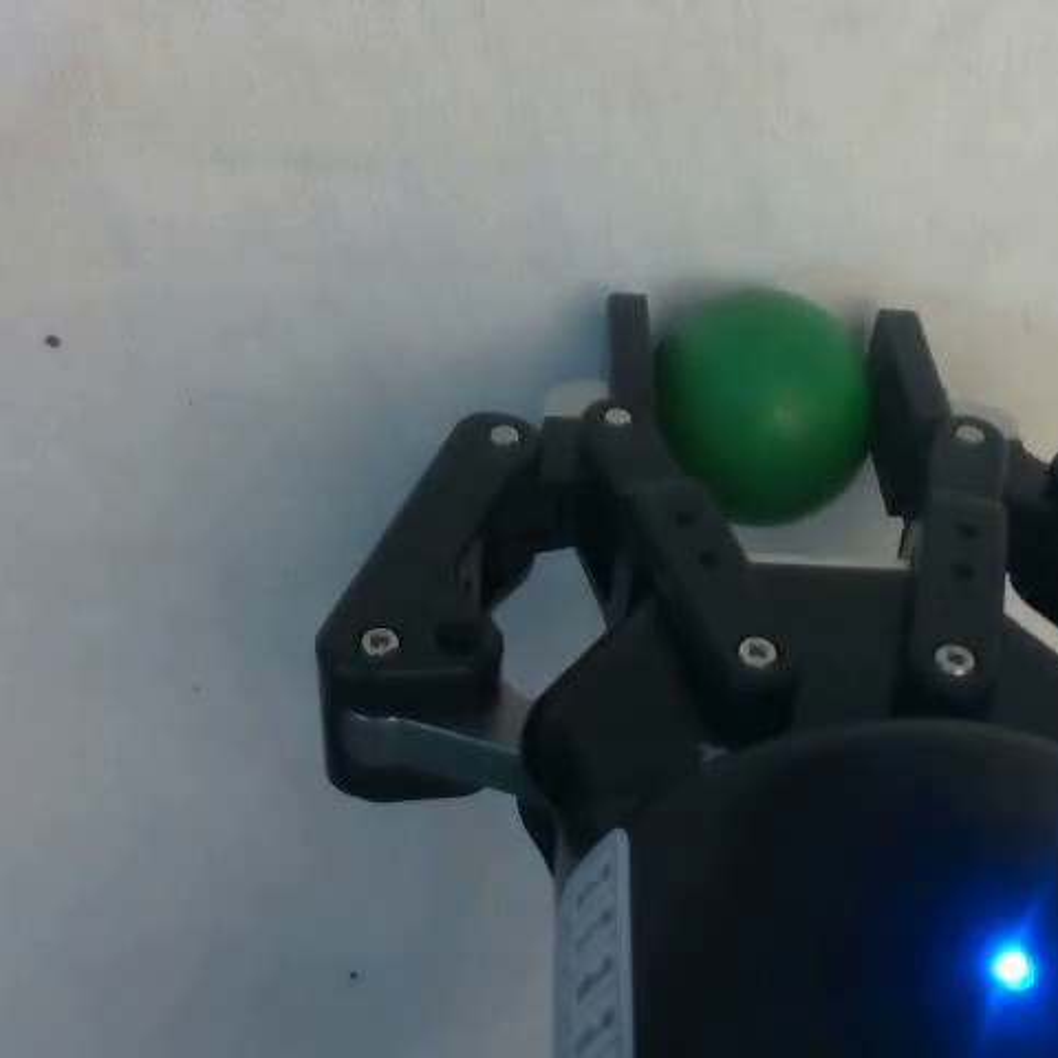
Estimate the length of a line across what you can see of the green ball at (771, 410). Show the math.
Real size ≈ 4.2 cm
Edges: (703, 308), (829, 497)
Apparent size = √((829 - 703)² + (497 - 308)²) = 227 px
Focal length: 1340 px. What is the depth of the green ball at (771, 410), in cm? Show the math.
Depth = focal length · real size / apparent size = 1340 · 4.2 / 227 = 24.8 cm
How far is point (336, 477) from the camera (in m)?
0.280
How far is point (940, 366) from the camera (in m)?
0.269
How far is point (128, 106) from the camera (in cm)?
24.1
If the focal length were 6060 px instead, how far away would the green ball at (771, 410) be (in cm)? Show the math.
Depth = focal length · real size / apparent size = 6060 · 4.2 / 227 = 112.1 cm
